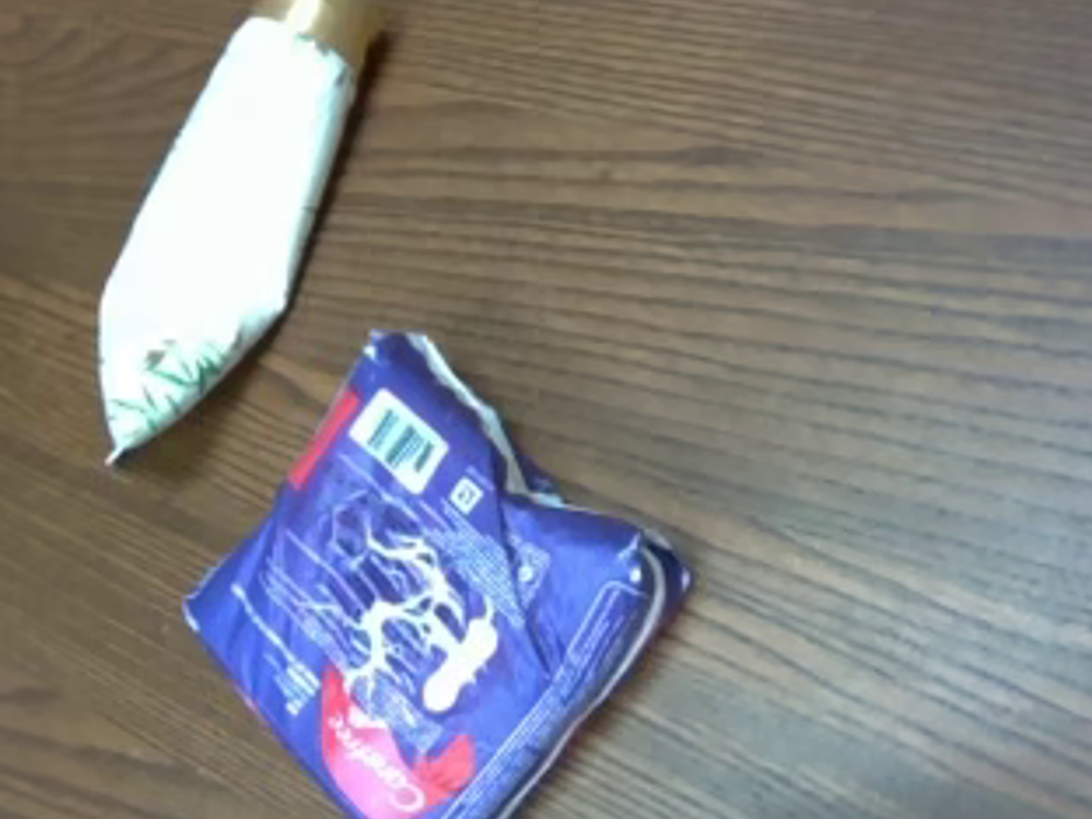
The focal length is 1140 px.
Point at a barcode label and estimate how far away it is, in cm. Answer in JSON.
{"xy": [393, 432], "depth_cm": 36.0}
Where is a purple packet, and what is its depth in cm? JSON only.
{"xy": [432, 614], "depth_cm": 34.4}
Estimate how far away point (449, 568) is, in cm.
34.4
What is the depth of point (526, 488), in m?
0.399
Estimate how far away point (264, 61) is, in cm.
42.7
